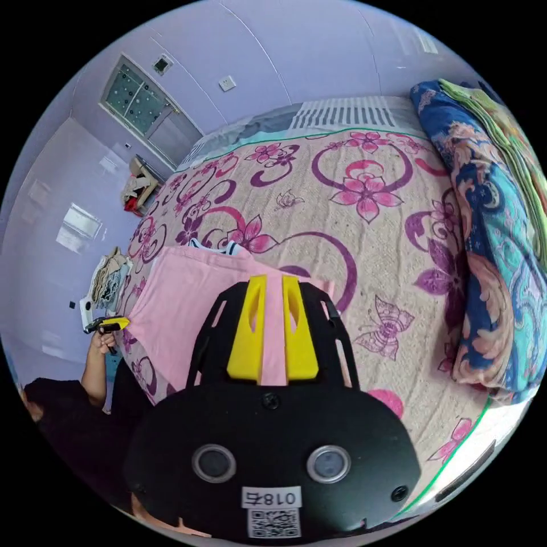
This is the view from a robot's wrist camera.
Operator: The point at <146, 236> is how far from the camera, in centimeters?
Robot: 71.7
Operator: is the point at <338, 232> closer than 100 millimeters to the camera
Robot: Nope.
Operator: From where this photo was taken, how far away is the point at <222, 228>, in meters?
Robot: 0.427
